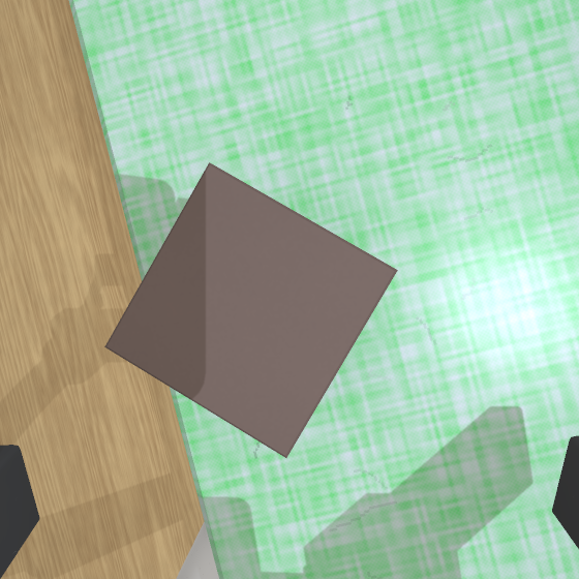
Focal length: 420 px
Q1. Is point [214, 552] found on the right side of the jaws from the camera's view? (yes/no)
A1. No

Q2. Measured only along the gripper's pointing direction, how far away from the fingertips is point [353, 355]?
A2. Along the tool axis, point [353, 355] sits beyond the tool tip by 2.3cm.

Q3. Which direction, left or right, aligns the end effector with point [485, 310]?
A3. Point [485, 310] is positioned to the gripper's right.

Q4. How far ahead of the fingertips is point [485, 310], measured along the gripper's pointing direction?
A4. Looking down the gripper's axis, the fingertips are behind point [485, 310] by 2.4cm.

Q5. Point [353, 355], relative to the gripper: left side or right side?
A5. With respect to the fingers, point [353, 355] is located on the right.

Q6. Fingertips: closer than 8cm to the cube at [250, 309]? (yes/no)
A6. Yes

